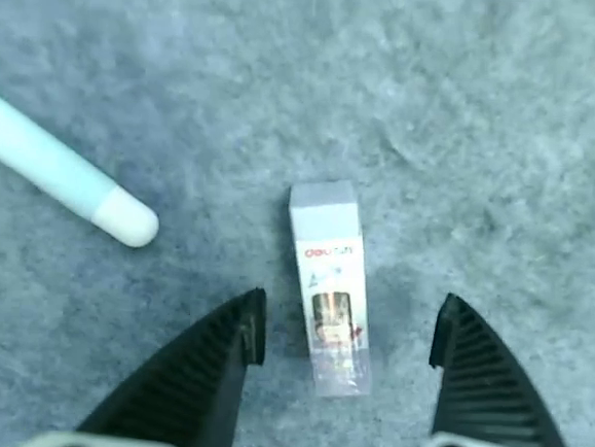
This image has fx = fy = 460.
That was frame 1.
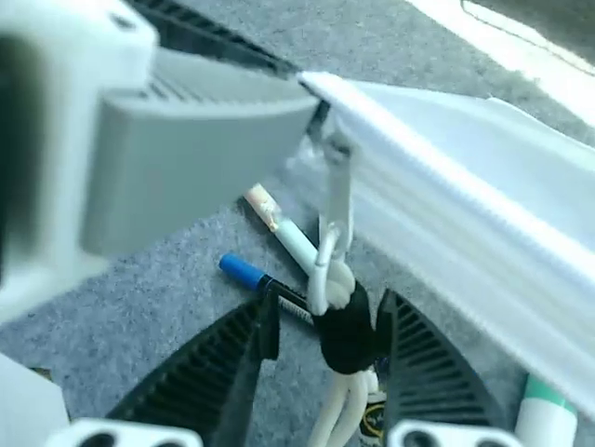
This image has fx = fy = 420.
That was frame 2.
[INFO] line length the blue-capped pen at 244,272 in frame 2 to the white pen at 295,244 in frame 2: 30 mm.
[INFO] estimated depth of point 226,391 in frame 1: 98 mm.
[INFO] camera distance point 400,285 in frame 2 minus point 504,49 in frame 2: -115 mm.
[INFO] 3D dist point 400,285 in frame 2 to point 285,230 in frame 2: 67 mm.
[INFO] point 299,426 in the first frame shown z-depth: 170 mm.
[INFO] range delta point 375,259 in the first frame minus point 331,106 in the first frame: 21 mm.
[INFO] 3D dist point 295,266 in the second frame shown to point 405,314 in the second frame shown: 116 mm.
